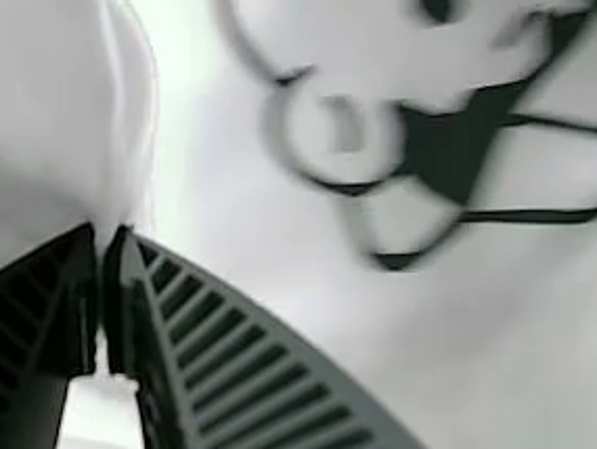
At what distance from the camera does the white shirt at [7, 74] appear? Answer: Approximately 5.8 inches
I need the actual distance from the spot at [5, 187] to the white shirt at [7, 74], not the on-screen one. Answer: Approximately 0.7 inches
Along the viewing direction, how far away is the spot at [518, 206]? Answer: Approximately 7.1 inches
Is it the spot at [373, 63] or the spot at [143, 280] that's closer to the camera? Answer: The spot at [143, 280]
